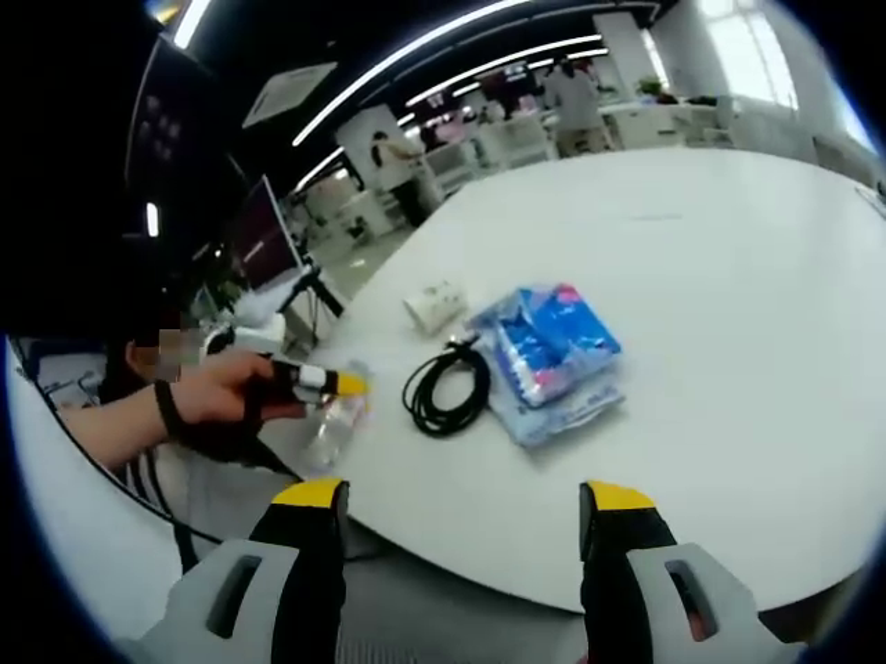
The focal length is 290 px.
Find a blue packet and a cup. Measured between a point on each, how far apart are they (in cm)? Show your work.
Blue packet: at (554, 353), depth ~ 27.2 cm
Cup: at (436, 305), depth ~ 41.3 cm
Offset in the image plane ~ 13.9 cm
Depth offset = 41.3 - 27.2 = 14.1 cm
Distance = sqrt(offset in the image plane**2 + depth offset**2) = sqrt(13.9**2 + 14.1**2) = 19.8 cm
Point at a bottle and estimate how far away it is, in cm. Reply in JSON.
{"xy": [332, 422], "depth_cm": 40.0}
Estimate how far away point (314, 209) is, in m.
4.06
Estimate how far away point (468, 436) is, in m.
0.29
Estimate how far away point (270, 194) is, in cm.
45.9
